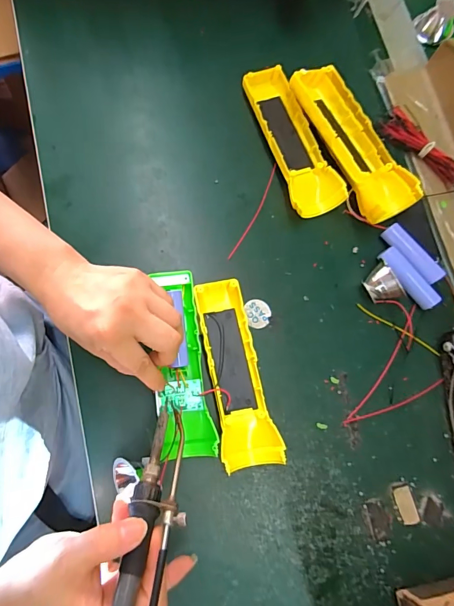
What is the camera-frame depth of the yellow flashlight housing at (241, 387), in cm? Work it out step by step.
Edge pixels: (220, 280), (254, 465)
Actual span parallel to the image plane ~ 16.7 cm
Span in pixels = sqrt((254 - 220)**2 + (465 - 280)**2) = 188 px
Focal length ~ 370 px
Depth = focal length * actual span / span in pixels = 370 * 16.7 / 188 = 32.9 cm
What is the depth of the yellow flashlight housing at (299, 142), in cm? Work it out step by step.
Edge pixels: (266, 68), (326, 213)
Actual span parallel to the image plane ~ 15.8 cm
Span in pixels = sqrt((326 - 266)**2 + (213 - 68)**2) = 157 px
Depth = focal length * actual span / span in pixels = 370 * 15.8 / 157 = 37.2 cm
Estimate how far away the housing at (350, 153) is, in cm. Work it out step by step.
Edge pixels: (317, 68), (398, 214)
Actual span parallel to the image plane ~ 16.5 cm
Span in pixels = sqrt((398 - 317)**2 + (214 - 68)**2) = 167 px
Depth = focal length * actual span / span in pixels = 370 * 16.5 / 167 = 36.6 cm
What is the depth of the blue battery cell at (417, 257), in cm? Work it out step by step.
Edge pixels: (387, 228), (440, 280)
Actual span parallel to the image plane ~ 7.1 cm
Span in pixels = sqrt((440 - 387)**2 + (280 - 228)**2) = 74 px
Depth = focal length * actual span / span in pixels = 370 * 7.1 / 74 = 35.5 cm
